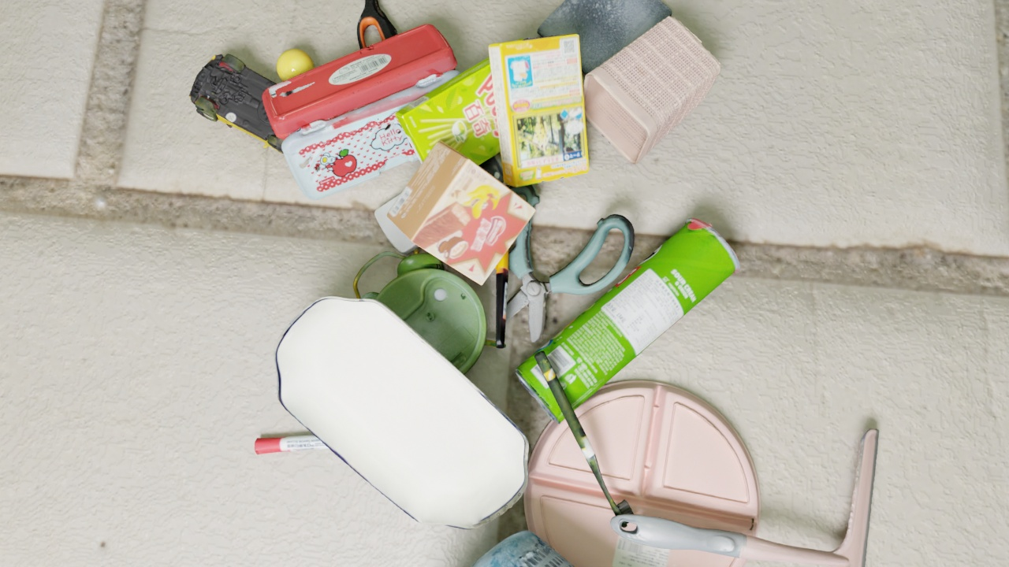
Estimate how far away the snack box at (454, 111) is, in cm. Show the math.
Edge pixels: (397, 119), (490, 66)
Physical size across the line of sight ≈ 10.9 cm
Apparent size = √((490 - 397)² + (119 - 66)²) = 107 px
Focal length ≈ 720 px
Depth = focal length · physical size / apparent size = 720 · 10.9 / 107 = 73.3 cm
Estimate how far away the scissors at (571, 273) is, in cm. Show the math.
Edge pixels: (532, 186), (532, 342)
Physical size across the line of sight ≈ 15.8 cm
Apparent size = 342 - 186 = 156 px
Depth = focal length · physical size / apparent size = 720 · 15.8 / 156 = 72.9 cm
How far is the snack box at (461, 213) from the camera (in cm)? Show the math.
Edge pixels: (410, 179), (508, 249)
Physical size across the line of sight ≈ 11.7 cm
Apparent size = √((508 - 410)² + (249 - 179)²) = 120 px
Depth = focal length · physical size / apparent size = 720 · 11.7 / 120 = 70.2 cm
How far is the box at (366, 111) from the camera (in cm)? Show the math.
Edge pixels: (274, 132), (455, 57)
Physical size across the line of sight ≈ 20.7 cm
Apparent size = √((455 - 274)² + (132 - 57)²) = 196 px
Depth = focal length · physical size / apparent size = 720 · 20.7 / 196 = 76.0 cm
